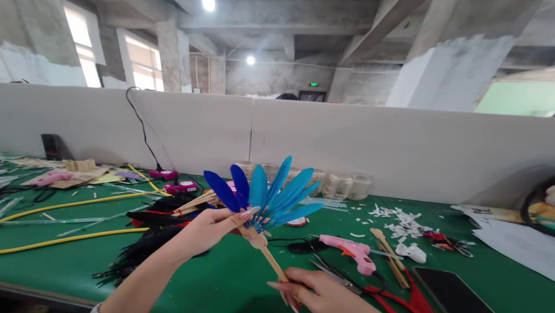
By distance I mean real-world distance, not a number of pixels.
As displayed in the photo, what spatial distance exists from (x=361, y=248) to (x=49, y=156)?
1267 mm

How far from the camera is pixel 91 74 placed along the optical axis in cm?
386.6

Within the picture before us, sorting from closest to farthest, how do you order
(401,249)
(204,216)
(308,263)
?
1. (204,216)
2. (308,263)
3. (401,249)

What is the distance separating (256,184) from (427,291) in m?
0.398

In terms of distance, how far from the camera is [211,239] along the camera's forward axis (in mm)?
202

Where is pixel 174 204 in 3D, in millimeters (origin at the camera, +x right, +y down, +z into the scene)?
(-287, 177, 490)

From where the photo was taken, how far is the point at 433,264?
0.391 meters

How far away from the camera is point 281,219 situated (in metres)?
0.232

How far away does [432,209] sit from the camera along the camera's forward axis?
2.304 ft

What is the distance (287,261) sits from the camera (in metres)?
0.341

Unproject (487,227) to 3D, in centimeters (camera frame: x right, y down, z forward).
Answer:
(59.2, 27.2, 57.7)

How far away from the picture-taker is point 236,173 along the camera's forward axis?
231 millimetres

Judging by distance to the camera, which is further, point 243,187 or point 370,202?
point 370,202

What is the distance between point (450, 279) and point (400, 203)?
40.5cm

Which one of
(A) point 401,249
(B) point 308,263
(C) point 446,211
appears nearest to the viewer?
(B) point 308,263

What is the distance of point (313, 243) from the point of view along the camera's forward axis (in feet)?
1.340

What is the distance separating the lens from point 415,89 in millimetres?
1986

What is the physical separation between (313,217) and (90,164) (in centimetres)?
90.5

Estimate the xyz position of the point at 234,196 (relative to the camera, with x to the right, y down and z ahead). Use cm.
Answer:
(-5.5, 6.8, 23.3)

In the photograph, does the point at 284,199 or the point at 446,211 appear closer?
the point at 284,199

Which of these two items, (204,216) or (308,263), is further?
(308,263)

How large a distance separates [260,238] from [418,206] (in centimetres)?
71.6

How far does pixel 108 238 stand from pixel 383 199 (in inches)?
33.62
